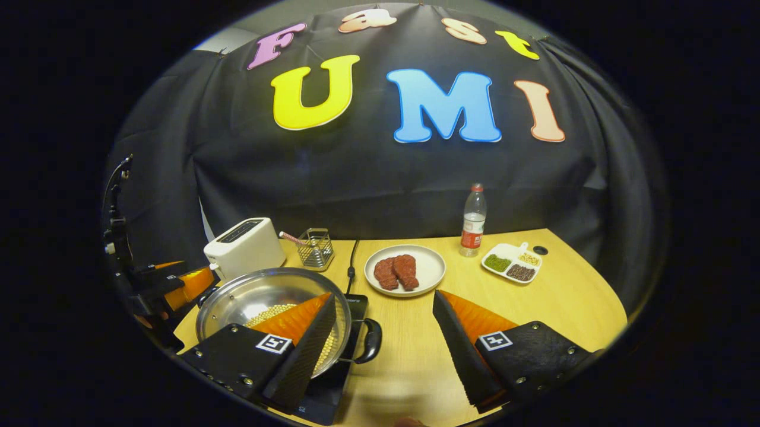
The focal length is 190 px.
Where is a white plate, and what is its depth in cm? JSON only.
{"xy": [431, 264], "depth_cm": 47.6}
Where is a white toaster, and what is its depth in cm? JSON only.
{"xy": [244, 251], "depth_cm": 33.7}
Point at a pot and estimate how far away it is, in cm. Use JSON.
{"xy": [233, 303], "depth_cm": 23.1}
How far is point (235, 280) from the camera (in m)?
0.258
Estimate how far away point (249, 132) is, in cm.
50.8
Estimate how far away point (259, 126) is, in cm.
50.4
